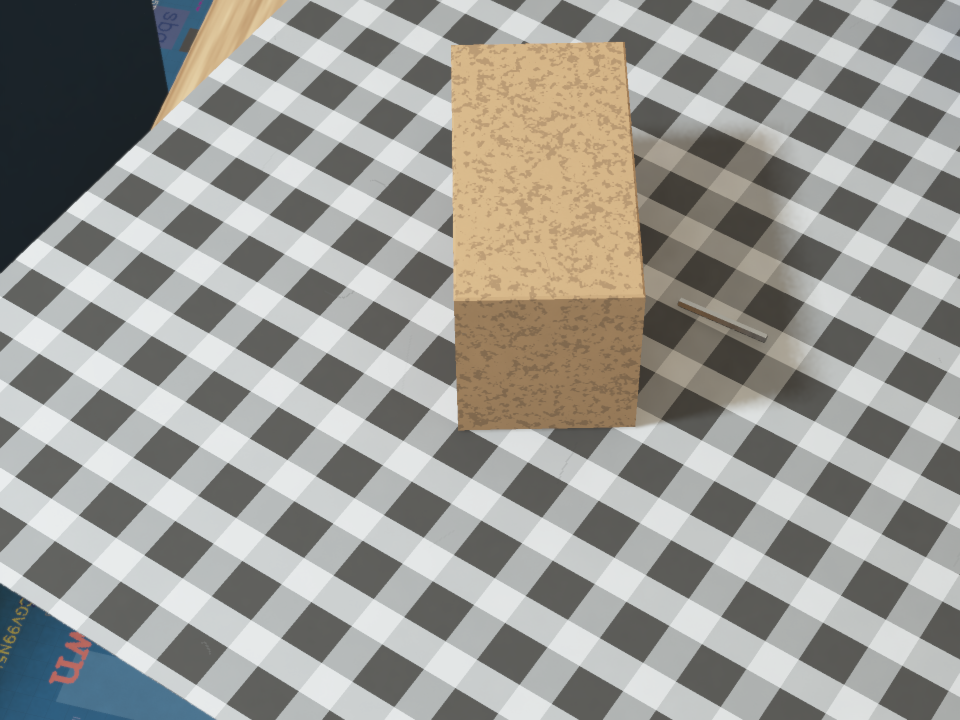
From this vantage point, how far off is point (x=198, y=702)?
Roughly 0.694 metres
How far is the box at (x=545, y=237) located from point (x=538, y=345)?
Roughly 0.037 metres
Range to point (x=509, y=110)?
Roughly 0.752 metres
